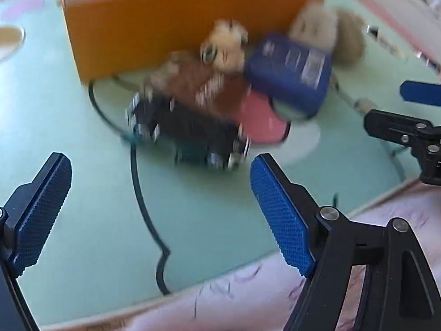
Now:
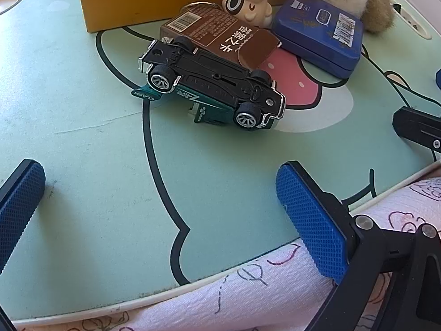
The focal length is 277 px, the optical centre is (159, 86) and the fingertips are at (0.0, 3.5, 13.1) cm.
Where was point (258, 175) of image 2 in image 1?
[228, 204]
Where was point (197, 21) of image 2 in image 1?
[176, 74]
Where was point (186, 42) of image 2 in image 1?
[165, 96]
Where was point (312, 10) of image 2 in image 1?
[282, 53]
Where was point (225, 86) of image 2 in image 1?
[198, 133]
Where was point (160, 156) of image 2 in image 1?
[146, 192]
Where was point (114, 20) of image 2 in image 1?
[103, 69]
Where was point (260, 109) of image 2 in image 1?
[228, 151]
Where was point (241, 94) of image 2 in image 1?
[212, 138]
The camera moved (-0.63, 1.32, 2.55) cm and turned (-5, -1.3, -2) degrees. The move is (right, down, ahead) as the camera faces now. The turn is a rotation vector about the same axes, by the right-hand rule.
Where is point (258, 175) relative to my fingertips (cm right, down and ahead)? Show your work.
Same point in image 1: (228, 204)
Lens distortion: significant, but it mostly cancels in the depth
With the camera's turn undone = (228, 204) rotated by (5, 1.3, 2) degrees = (229, 179)
Parallax in x = 229 - 258 = -29 px
Pixels from centre = 229 - 159 = 70 px
Depth = (focal length * move right - pixels from centre * move ahead) / parallax = (277 * (-0.63) - 70 * 2.55) / (-29) = (-174.51 - 178.5) / (-29) = -353.01 / (-29) = 12.2 cm
Right of the camera ~ 4.8 cm
Down from the camera ~ 4.3 cm
Offset = (right, down, depth) - fingertips = (4.8, 4.3, 12.2) - (0.0, 3.5, 13.1) = (4.8, 0.8, -0.9) cm
Is that point where the fingertips would close? maybe
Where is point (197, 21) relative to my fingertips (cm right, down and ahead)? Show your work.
Same point in image 1: (176, 74)
Lens distortion: small
With the camera's turn undone = (176, 74) rotated by (5, 1.3, 2) degrees = (183, 50)
Parallax in y = 50 - 21 = 29 px
Pixels from centre = 50 - 86 = -36 px
Depth = (focal length * move down - pixels from centre * move ahead) / parallax = (277 * 1.32 - (-36) * 2.55) / 29 = (365.64 - (-91.8)) / 29 = 457.44 / 29 = 15.8 cm
Right of the camera ~ 2.3 cm
Down from the camera ~ -3.8 cm
Offset = (right, down, depth) - fingertips = (2.3, -3.8, 15.8) - (0.0, 3.5, 13.1) = (2.3, -7.3, 2.7) cm
Is that point where the fingertips would close? no
